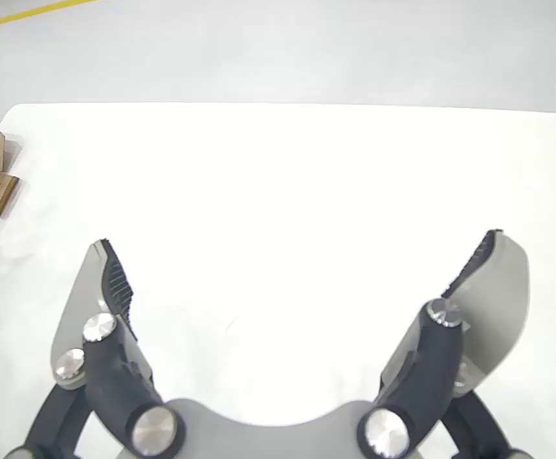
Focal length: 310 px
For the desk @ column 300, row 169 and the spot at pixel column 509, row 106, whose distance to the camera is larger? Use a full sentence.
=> Of the desk @ column 300, row 169 and the spot at pixel column 509, row 106, the one with the larger depth is the spot at pixel column 509, row 106.
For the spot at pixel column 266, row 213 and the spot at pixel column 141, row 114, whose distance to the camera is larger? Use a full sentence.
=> Of the spot at pixel column 266, row 213 and the spot at pixel column 141, row 114, the one with the larger depth is the spot at pixel column 141, row 114.
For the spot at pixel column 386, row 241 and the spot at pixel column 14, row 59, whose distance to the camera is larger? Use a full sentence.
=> Of the spot at pixel column 386, row 241 and the spot at pixel column 14, row 59, the one with the larger depth is the spot at pixel column 14, row 59.
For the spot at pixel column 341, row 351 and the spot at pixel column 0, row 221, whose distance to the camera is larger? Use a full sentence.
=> Of the spot at pixel column 341, row 351 and the spot at pixel column 0, row 221, the one with the larger depth is the spot at pixel column 0, row 221.
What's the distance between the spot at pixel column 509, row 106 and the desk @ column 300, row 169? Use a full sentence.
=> The distance of the spot at pixel column 509, row 106 from the desk @ column 300, row 169 is about 973mm.
